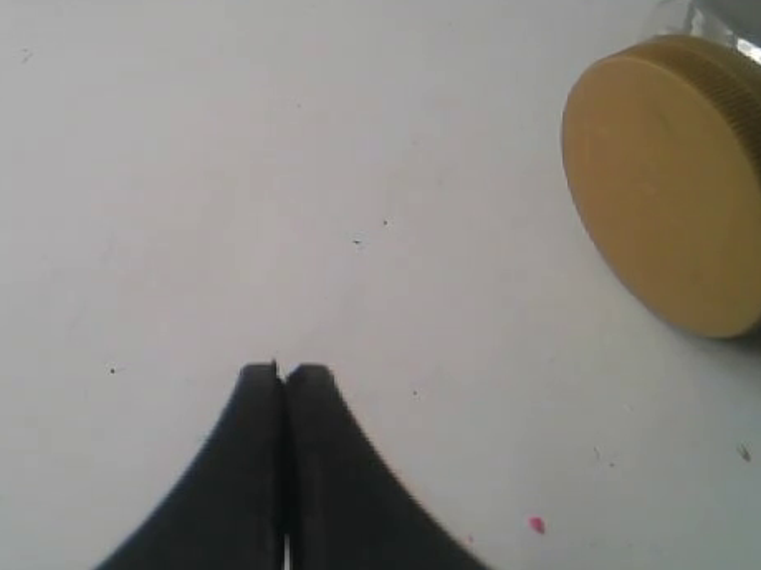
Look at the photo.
To center on the lid at column 682, row 136, the arm must translate right.
Pointing the TCP at the lid at column 682, row 136 means moving it in the image up.
For the fingertips to be even with the lid at column 682, row 136, the arm must advance 11.7 centimeters.
